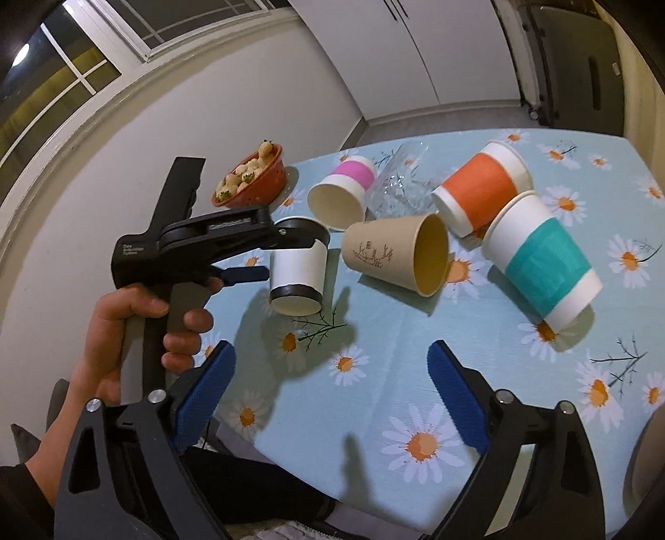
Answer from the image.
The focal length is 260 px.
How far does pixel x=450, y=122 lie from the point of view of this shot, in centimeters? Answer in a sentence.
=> The depth at pixel x=450, y=122 is 108.6 centimetres.
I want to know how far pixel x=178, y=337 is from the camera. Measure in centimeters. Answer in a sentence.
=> The estimated depth of pixel x=178, y=337 from the camera is 15.9 centimetres.
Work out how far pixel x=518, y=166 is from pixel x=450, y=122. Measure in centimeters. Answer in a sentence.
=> Going straight from pixel x=518, y=166 to pixel x=450, y=122 covers 127.2 centimetres.
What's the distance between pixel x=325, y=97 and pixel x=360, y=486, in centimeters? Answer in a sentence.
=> Pixel x=325, y=97 and pixel x=360, y=486 sit about 152.2 centimetres from each other.
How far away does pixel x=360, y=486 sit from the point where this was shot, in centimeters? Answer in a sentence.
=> The depth at pixel x=360, y=486 is 15.1 centimetres.
